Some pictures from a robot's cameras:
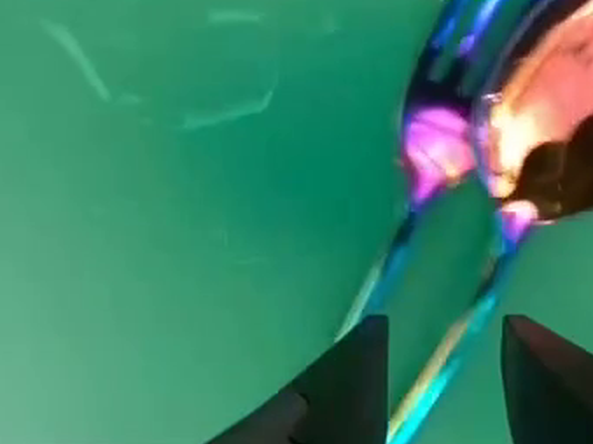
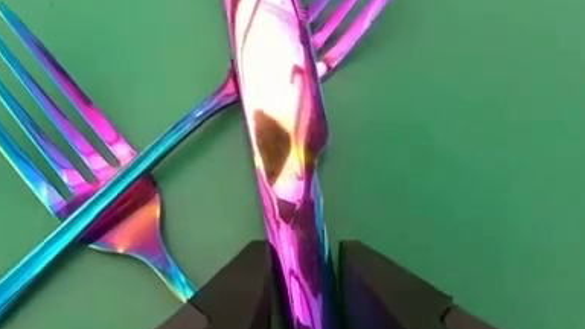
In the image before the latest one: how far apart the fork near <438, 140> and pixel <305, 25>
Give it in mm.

I get 36 mm.

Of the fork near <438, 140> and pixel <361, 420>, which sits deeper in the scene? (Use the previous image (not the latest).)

The fork near <438, 140>, it's more distant.

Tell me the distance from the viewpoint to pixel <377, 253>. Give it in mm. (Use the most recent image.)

That's 97 mm.

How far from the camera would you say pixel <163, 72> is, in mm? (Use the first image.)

That's 124 mm.

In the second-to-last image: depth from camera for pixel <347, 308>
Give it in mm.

I'd say 137 mm.

